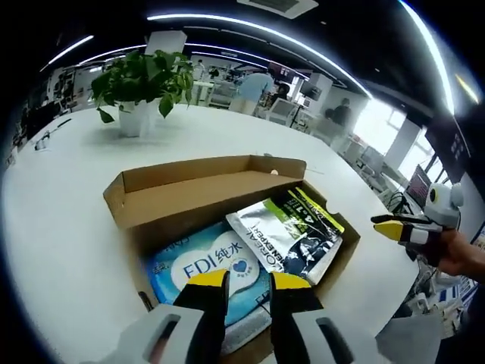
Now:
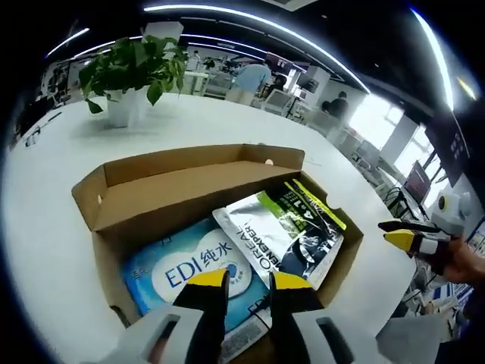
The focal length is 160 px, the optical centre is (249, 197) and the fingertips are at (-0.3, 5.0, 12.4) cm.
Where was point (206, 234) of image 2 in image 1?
[220, 235]
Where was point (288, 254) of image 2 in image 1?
[291, 252]
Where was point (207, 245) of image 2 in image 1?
[220, 244]
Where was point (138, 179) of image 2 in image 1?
[154, 187]
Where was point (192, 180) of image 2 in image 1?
[206, 188]
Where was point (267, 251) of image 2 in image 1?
[272, 249]
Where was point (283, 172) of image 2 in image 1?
[287, 181]
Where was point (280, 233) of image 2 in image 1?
[284, 234]
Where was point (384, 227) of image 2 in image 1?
[376, 220]
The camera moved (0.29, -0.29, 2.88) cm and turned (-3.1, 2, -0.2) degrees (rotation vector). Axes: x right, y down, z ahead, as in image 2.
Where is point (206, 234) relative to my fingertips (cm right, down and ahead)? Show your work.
In image 1: (220, 235)
Lens distortion: small
Without the rotation = (220, 235) rotated by (3.1, -2, 0.2) degrees = (214, 226)
Shift in x = 214 - 206 = 8 px, too small to triangulate
Depth ≈ 16.2 cm
Right of the camera ≈ -4.6 cm
Down from the camera ≈ 3.9 cm
Offset = (right, down, depth) - fingertips = (-4.6, 3.9, 16.2) - (-0.3, 5.0, 12.4) = (-4.3, -1.1, 3.8) cm
Between the fingers? no
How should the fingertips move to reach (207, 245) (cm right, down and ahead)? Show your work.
In image 1: (220, 244)
Lens distortion: small
Without the rotation = (220, 244) rotated by (3.1, -2, 0.2) degrees = (215, 235)
Shift in y = 235 - 245 = -10 px
Pixels from centre = 235 - 197 = 38 px
Depth = (focal length * move down - pixels from centre * move ahead) / shift = (160 * (-0.29) - 38 * 2.88) / (-10) = (-46.4 - 109.44) / (-10) = -155.84 / (-10) = 15.6 cm
Right of the camera ≈ -4.4 cm
Down from the camera ≈ 4.9 cm
Offset = (right, down, depth) - fingertips = (-4.4, 4.9, 15.6) - (-0.3, 5.0, 12.4) = (-4.1, -0.1, 3.2) cm
Between the fingers? no
